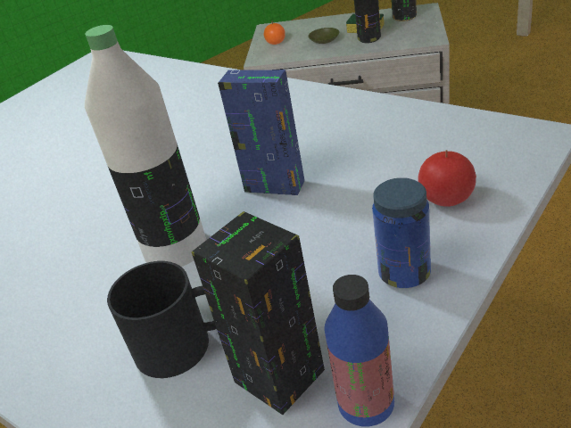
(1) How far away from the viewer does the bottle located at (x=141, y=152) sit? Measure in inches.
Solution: ~28.6 in
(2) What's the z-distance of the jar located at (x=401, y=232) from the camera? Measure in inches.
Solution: ~26.8 in
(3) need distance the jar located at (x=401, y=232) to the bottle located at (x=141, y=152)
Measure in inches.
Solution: ~12.1 in
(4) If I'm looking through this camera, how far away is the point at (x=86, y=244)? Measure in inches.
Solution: ~35.7 in
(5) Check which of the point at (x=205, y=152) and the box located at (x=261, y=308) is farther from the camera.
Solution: the point at (x=205, y=152)
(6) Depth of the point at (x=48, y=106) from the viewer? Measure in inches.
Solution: ~51.2 in
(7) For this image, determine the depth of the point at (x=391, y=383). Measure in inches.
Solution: ~23.4 in
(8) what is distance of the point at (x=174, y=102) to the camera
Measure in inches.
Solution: ~48.1 in
